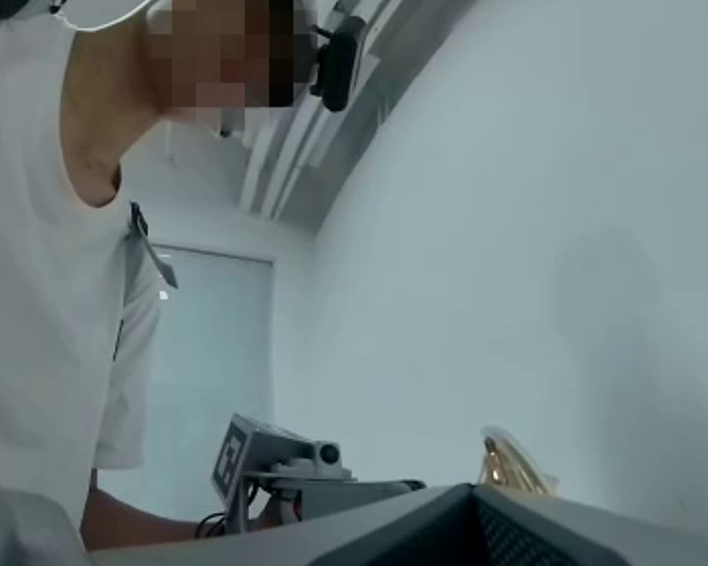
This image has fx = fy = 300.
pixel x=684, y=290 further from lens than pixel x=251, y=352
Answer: No.
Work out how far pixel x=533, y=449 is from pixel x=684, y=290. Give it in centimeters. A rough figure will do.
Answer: 43
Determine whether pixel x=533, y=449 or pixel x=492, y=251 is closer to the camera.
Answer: pixel x=533, y=449
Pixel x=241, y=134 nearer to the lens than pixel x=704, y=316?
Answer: No.
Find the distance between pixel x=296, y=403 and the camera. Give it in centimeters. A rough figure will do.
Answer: 194
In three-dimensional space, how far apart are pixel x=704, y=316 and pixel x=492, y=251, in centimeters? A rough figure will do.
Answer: 51
